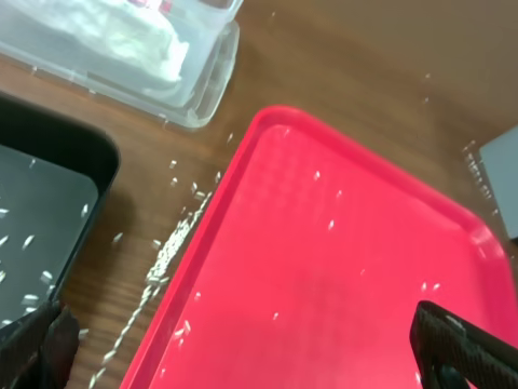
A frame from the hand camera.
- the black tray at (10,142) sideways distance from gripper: 15.0 centimeters left
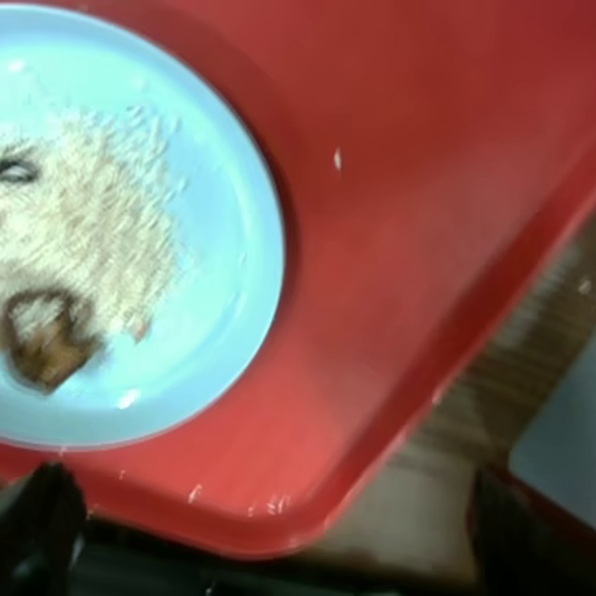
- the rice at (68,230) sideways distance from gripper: 8.6 centimeters left
